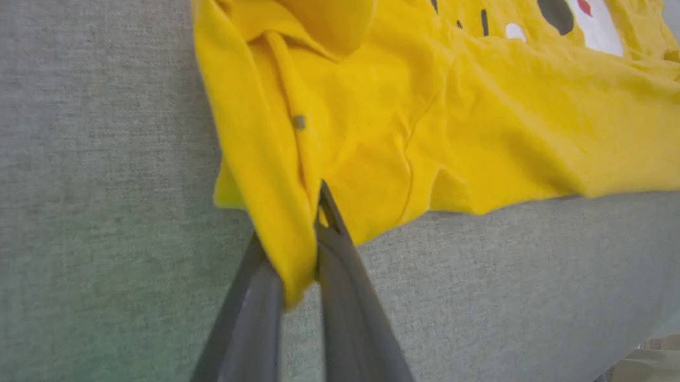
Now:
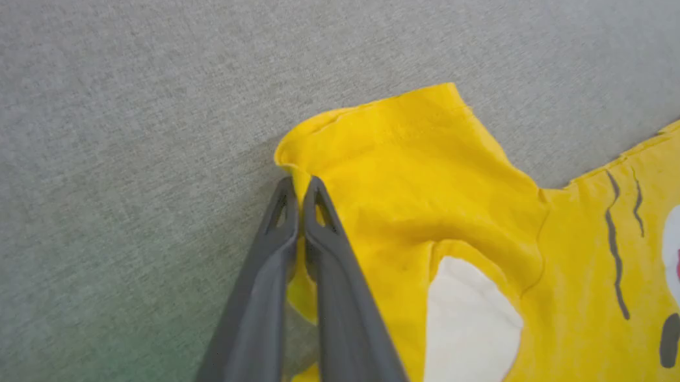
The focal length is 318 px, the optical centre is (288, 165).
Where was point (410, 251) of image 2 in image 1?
out of view
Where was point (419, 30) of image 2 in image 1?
out of view
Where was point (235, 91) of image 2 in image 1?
out of view
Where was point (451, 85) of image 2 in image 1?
out of view
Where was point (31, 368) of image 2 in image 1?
out of view
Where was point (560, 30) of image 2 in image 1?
out of view
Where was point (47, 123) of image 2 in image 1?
out of view
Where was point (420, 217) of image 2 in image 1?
out of view
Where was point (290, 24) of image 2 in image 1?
out of view
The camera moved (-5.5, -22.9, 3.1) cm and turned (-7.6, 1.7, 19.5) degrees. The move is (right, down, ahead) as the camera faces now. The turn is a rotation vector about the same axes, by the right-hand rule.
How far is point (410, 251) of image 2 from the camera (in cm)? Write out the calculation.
Match in image 1: out of view, so can't triangulate
Estimated depth ≈ 12.4 cm
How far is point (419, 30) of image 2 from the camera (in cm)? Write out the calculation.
Match in image 1: out of view, so can't triangulate
Estimated depth ≈ 15.6 cm
